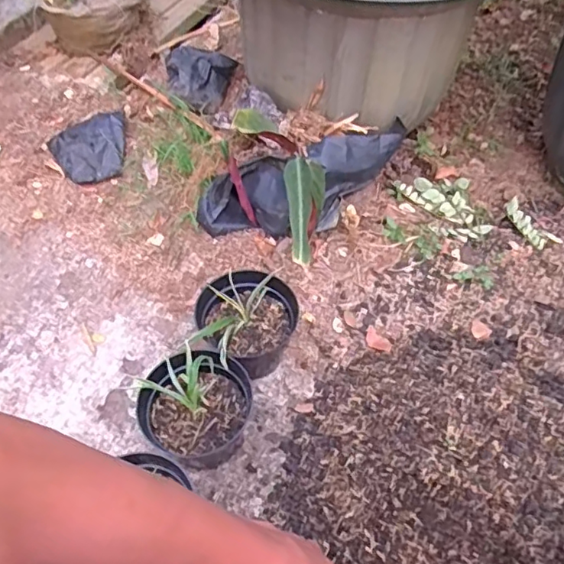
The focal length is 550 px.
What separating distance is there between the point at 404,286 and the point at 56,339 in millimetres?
516

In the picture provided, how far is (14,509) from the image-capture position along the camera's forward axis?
19.6 cm

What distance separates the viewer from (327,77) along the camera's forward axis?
84.3cm

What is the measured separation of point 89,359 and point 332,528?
1.344 feet

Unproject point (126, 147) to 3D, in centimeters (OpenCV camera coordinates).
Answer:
(-29.4, -25.5, 104.6)

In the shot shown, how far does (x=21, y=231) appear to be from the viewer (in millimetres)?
950

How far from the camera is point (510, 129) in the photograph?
1.062 meters

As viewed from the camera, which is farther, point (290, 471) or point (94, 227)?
point (94, 227)

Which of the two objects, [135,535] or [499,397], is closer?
[135,535]

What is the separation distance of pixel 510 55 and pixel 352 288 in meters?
0.808

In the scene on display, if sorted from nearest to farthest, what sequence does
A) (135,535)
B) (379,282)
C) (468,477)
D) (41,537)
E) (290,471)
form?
1. (41,537)
2. (135,535)
3. (468,477)
4. (290,471)
5. (379,282)

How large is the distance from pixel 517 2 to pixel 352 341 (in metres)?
1.104

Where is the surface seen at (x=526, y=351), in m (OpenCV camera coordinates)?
(0.330, 0.094, 0.746)

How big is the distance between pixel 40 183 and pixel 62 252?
0.189 meters

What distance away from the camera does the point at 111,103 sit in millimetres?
1138

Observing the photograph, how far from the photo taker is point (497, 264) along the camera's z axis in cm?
84.7

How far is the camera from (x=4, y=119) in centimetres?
111.8

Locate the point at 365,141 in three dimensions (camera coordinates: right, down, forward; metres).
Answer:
(0.127, -0.212, 0.836)

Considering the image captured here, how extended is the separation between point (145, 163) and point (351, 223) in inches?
16.11

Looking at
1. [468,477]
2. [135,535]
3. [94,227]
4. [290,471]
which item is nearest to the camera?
[135,535]

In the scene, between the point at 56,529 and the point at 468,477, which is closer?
the point at 56,529

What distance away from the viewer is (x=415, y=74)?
0.852 m

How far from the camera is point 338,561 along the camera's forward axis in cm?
58.7
